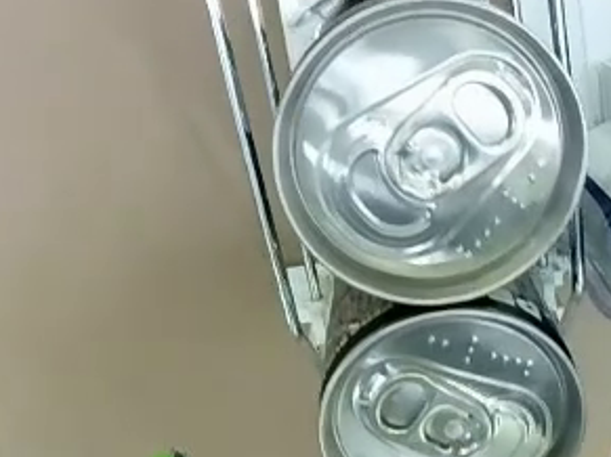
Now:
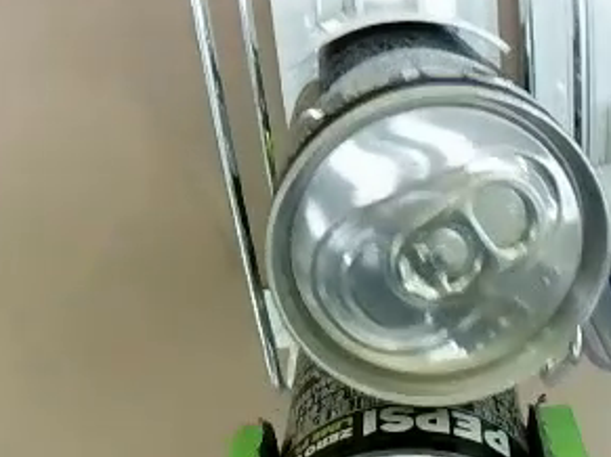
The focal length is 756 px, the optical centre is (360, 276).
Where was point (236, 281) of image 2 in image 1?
[261, 265]
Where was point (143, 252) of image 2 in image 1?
[163, 237]
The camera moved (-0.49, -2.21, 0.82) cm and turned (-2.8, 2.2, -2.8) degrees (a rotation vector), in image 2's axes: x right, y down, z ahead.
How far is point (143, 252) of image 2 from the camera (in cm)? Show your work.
In image 1: (163, 237)
Lens distortion: small
Corrected for the turn = (163, 237) rotated by (2.8, -2.2, 2.8) degrees = (134, 189)
Parallax in y = 189 − 252 = -63 px
Pixels from centre = 189 − 276 = -87 px
Depth = (focal length × move down − pixels from centre × move ahead) ÷ parallax = (756 × (-2.21) − (-87) × 0.82) ÷ (-63) = (-1670.76 − (-71.34)) ÷ (-63) = -1599.42 ÷ (-63) = 25.4 cm
